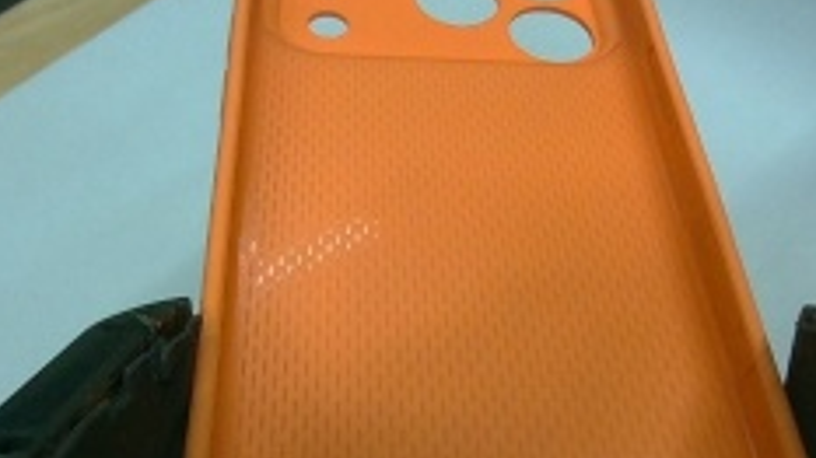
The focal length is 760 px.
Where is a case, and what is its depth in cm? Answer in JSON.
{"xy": [485, 337], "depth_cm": 10.1}
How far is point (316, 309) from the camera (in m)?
0.101
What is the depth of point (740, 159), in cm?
25.7
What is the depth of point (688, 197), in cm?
11.0
